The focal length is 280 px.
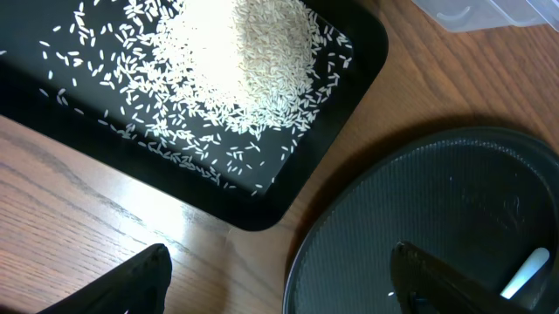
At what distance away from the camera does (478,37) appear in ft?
0.851

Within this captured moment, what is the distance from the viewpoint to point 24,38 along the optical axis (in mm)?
200

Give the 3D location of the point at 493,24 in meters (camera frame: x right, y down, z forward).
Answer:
(0.160, -0.100, 0.211)

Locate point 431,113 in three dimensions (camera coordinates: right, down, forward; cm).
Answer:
(14.4, -4.2, 27.2)

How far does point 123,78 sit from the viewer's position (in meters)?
0.217

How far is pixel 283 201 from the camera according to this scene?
0.783 feet

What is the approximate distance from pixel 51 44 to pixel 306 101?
0.640 feet

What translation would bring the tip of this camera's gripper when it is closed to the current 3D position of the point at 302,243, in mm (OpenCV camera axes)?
(22, 50, 181)

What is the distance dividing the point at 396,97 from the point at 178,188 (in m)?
0.208

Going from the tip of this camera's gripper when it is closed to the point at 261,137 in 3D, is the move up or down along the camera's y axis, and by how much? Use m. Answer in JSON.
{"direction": "up", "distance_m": 0.051}

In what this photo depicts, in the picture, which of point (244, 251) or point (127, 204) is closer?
point (127, 204)

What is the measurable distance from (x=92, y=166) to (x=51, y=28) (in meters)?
0.105

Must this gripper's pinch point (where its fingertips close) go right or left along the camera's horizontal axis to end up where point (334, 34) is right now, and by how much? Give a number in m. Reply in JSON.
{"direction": "right", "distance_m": 0.045}

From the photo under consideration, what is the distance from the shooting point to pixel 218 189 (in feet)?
0.820

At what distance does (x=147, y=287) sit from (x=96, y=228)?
21.1cm

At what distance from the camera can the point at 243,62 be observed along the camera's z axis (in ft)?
0.746

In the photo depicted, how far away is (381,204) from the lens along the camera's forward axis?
0.931 ft

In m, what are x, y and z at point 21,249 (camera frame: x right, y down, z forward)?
(-0.223, 0.079, 0.241)

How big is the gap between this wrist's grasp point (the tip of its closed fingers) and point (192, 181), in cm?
16.4

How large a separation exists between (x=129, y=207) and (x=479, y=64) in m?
0.348

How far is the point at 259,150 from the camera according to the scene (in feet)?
0.820

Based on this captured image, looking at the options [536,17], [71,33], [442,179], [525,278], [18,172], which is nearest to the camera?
[536,17]

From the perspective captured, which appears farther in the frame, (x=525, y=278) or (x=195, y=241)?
(x=525, y=278)

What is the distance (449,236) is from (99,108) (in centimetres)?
36.2

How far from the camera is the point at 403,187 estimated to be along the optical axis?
28.3cm

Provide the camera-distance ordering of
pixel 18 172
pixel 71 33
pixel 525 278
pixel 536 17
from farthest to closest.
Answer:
pixel 525 278
pixel 18 172
pixel 71 33
pixel 536 17

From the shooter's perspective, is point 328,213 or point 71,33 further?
point 328,213
